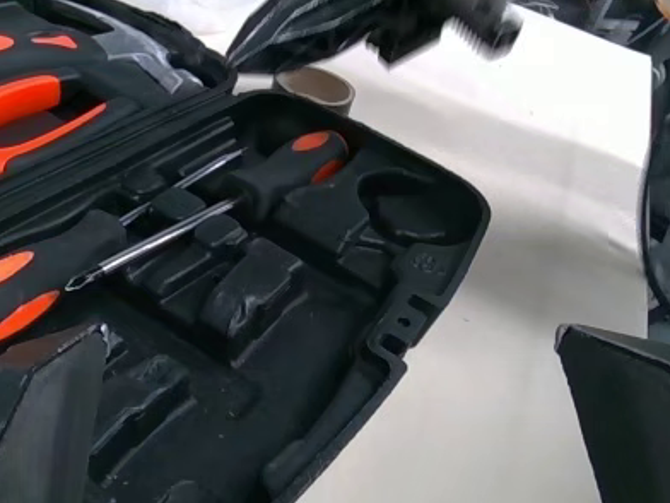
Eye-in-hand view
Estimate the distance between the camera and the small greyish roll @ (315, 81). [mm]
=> 421mm
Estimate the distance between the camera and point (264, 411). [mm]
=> 205mm
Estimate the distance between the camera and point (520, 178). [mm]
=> 416mm
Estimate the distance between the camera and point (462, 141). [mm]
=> 433mm
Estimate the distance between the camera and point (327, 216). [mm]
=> 286mm
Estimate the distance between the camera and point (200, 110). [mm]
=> 311mm
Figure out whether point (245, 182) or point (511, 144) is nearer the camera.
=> point (245, 182)
